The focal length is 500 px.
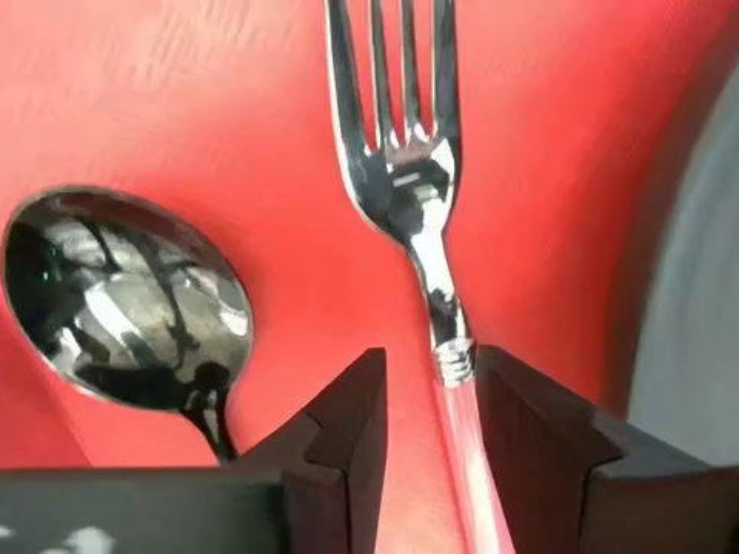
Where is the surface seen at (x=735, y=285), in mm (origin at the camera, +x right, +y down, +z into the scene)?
(99, 2, 131)

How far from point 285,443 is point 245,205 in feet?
0.185

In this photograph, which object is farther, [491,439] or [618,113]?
[618,113]

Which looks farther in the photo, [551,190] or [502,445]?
[551,190]

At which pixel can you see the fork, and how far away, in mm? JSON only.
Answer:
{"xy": [411, 200], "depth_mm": 109}

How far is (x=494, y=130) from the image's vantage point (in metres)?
0.112

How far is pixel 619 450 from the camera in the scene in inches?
2.38

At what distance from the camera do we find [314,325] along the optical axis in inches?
4.54

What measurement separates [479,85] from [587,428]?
76 mm

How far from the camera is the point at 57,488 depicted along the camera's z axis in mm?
36

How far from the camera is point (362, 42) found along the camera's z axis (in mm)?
100

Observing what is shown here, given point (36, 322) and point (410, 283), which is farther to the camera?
point (410, 283)

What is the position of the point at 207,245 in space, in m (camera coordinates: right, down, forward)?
(-0.029, -0.006, 0.091)

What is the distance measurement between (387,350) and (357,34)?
2.75 inches

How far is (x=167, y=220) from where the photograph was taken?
0.087m

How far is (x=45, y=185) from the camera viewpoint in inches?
3.76

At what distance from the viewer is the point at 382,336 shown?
0.120 meters

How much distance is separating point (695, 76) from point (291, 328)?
0.114 metres
